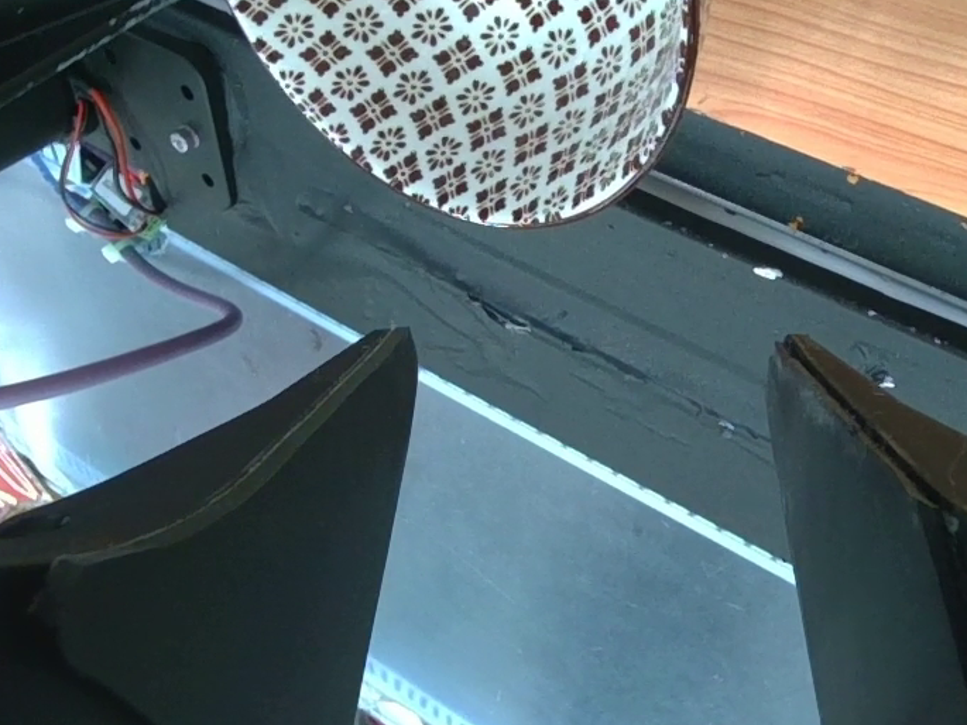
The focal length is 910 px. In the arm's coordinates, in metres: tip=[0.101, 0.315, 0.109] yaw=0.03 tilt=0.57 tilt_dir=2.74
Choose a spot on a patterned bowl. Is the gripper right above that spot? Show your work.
Patterned bowl: at (470, 10)
Going straight down, the gripper lands at: (797, 102)
Offset right in the image ≈ -0.061 m
Offset up in the image ≈ 0.027 m
Image right, in the arm's axes = (cos(yaw), sin(yaw)) = (cos(0.03), sin(0.03)) = (1.000, 0.030)
Image up, in the arm's axes = (-sin(yaw), cos(yaw)) = (-0.030, 1.000)
Move = offset right · image right + offset up · image up = -0.061 · (1.000, 0.030) + 0.027 · (-0.030, 1.000) = (-0.062, 0.025) m
Goal = tip + move = (0.101, 0.315) + (-0.062, 0.025) = (0.039, 0.340) m
Distance to move = √((-0.062)² + 0.025²) = 0.067 m
Lined up (within 0.02 m)? 0.067 ≥ 0.02, so no
